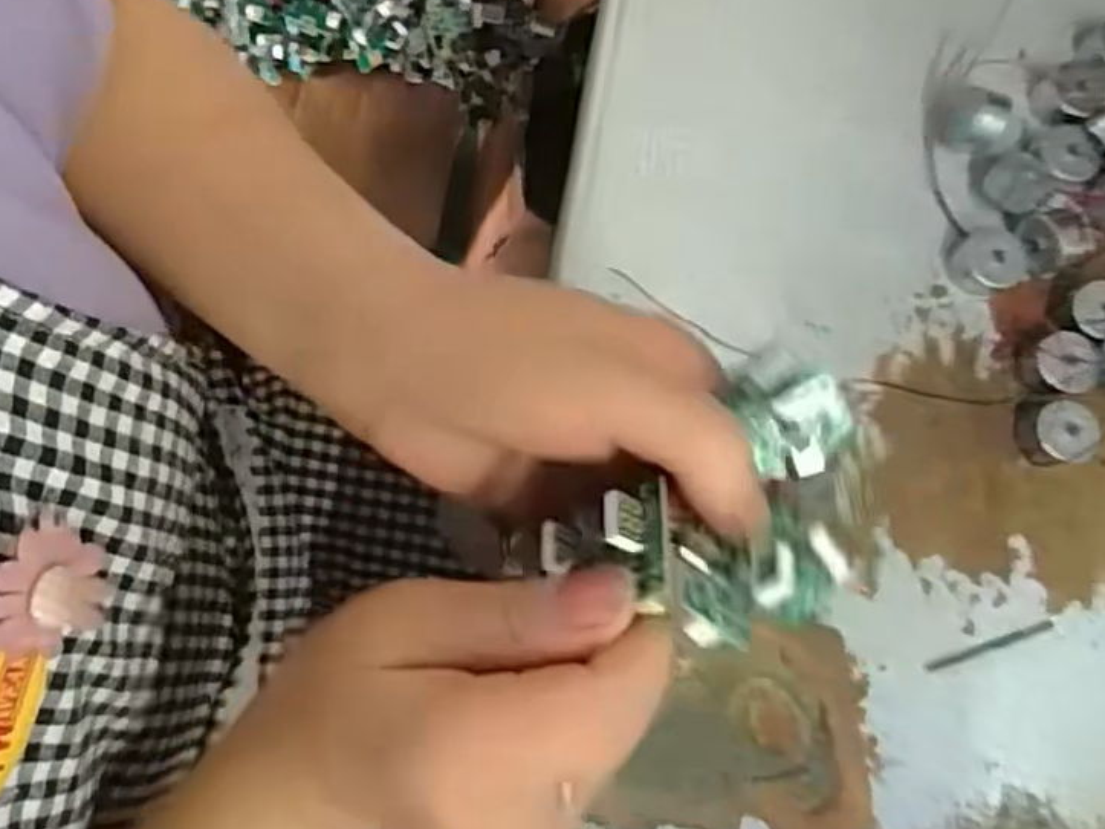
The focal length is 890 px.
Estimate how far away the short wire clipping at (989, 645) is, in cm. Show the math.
Endpoints: (924, 669), (1053, 623)
Actual span ≈ 5.0 cm
Apparent span = √((1053 - 924)² + (669 - 623)²) = 137 px
Distance = focal length × actual span / apparent span = 890 × 5.0 / 137 = 32.5 cm
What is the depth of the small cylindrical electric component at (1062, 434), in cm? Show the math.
Endpoints: (1013, 430), (1101, 430)
Actual span ≈ 3.3 cm
Apparent span = 1101 - 1013 = 88 px
Distance = focal length × actual span / apparent span = 890 × 3.3 / 88 = 33.4 cm
